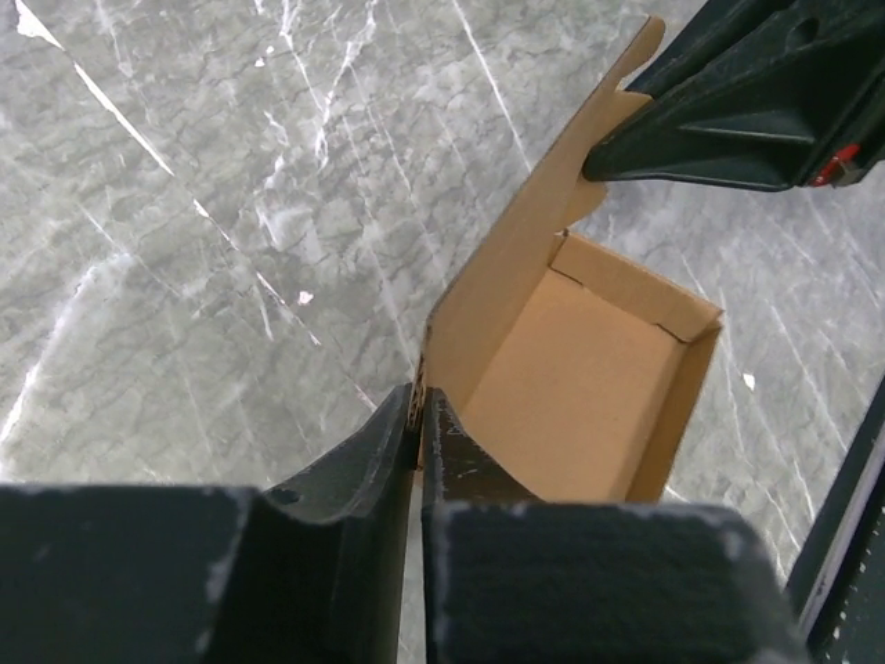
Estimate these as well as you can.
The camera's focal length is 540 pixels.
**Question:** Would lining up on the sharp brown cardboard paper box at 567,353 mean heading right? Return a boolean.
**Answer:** True

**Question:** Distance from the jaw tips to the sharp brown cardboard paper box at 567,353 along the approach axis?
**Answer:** Approx. 7.6 centimeters

